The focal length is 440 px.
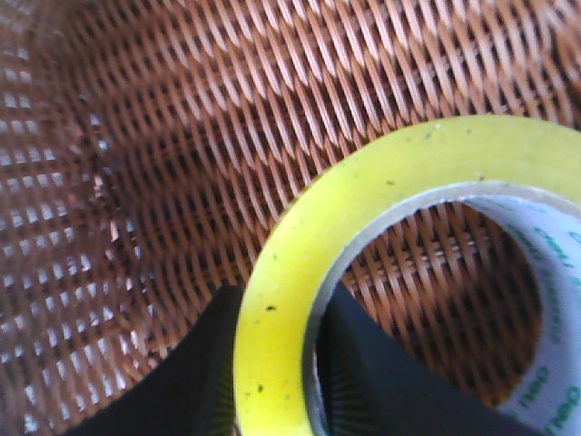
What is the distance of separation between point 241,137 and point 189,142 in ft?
0.071

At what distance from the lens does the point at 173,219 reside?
0.180 m

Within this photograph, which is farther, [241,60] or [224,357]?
[241,60]

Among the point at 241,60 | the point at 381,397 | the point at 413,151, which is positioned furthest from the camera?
the point at 241,60

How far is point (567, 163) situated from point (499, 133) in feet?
0.049

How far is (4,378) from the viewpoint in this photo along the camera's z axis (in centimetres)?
13.6

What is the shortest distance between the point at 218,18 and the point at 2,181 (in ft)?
0.329

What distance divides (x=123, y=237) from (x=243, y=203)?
0.052m

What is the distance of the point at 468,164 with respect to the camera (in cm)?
9.0

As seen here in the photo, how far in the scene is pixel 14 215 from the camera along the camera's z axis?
0.510ft

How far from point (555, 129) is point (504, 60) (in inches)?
3.23

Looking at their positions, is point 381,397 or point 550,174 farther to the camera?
point 550,174

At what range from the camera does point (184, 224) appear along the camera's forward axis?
0.591 ft

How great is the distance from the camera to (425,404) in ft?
0.200

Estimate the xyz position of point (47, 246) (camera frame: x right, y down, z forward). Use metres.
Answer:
(-0.087, 0.017, 0.161)

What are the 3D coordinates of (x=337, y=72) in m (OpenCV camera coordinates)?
(0.018, -0.048, 0.170)

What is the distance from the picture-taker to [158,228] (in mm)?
181

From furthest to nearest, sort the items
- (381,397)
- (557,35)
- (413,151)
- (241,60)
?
(241,60), (557,35), (413,151), (381,397)

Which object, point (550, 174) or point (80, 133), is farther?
point (80, 133)

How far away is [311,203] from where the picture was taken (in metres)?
0.091

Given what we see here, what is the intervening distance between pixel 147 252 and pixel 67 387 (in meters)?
0.054

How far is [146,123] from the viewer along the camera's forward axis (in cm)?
18.3

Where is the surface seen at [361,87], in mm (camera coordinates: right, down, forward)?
(27, -41, 168)
